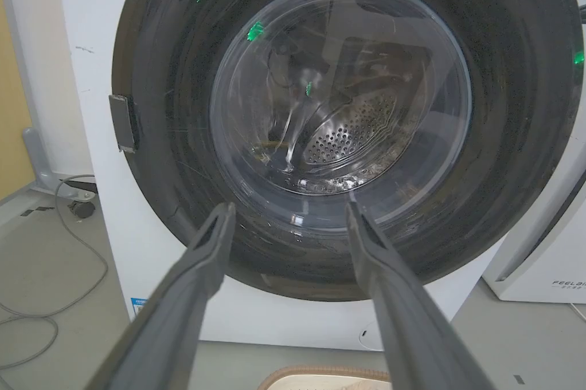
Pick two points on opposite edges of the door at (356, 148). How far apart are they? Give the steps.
Physical span ≈ 47.7 cm
Edge pixels: (126, 148), (564, 148)
Span in pixels = 564 − 126 = 438 px
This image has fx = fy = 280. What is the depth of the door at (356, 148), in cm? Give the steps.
Depth = focal length × physical span ÷ span in pixels = 280 × 47.7 ÷ 438 = 30.5 cm
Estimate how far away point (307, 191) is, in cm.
42.7
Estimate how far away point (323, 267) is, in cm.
40.1
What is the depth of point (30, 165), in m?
0.85
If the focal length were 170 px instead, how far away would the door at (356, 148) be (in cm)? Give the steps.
Depth = focal length × physical span ÷ span in pixels = 170 × 47.7 ÷ 438 = 18.5 cm
